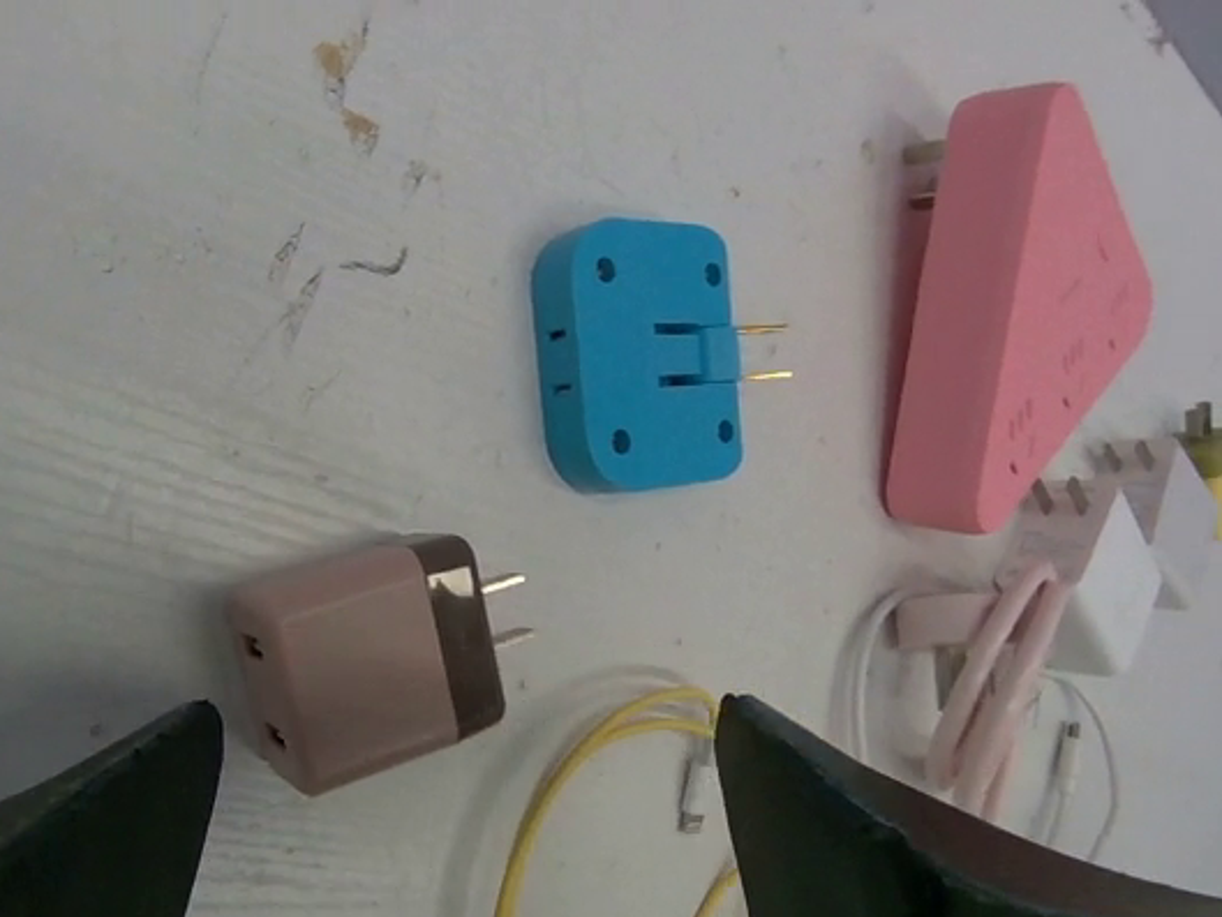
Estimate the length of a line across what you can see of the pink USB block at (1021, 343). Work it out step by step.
Actual span ≈ 12.7 cm
Edges: (1011, 516), (1038, 85)
Apparent span = √((1038 - 1011)² + (516 - 85)²) = 432 px
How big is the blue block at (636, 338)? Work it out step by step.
Actual span ≈ 6.3 cm
Edges: (625, 220), (650, 487)
Apparent span = √((650 - 625)² + (487 - 220)²) = 268 px
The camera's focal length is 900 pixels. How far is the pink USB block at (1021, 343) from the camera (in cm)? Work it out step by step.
Depth = focal length × actual span / apparent span = 900 × 12.7 / 432 = 26.5 cm
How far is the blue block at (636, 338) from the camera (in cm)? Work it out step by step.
Depth = focal length × actual span / apparent span = 900 × 6.3 / 268 = 21.2 cm
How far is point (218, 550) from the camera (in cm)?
17.5
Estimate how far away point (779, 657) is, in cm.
27.0
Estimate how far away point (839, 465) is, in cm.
28.4
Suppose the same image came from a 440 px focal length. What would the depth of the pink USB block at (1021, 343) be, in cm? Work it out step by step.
Depth = focal length × actual span / apparent span = 440 × 12.7 / 432 = 12.9 cm
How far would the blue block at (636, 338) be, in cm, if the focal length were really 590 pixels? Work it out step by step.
Depth = focal length × actual span / apparent span = 590 × 6.3 / 268 = 13.9 cm
